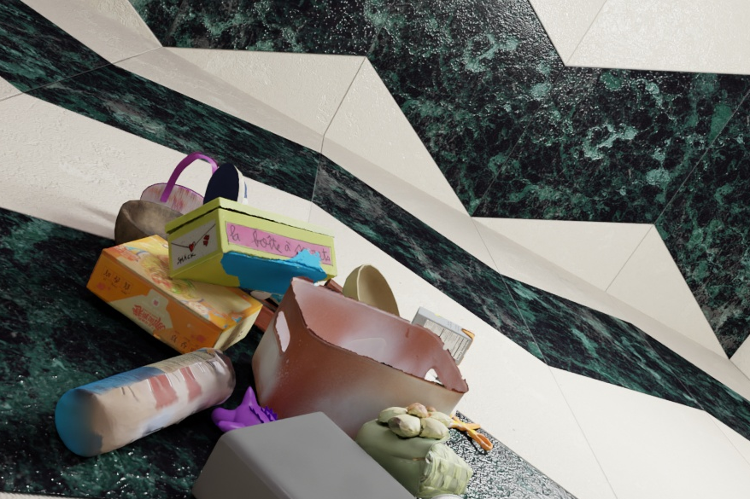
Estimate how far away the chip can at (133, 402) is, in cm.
87.8
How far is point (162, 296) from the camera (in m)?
1.054
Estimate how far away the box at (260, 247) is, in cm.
109.9
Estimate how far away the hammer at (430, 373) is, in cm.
138.6
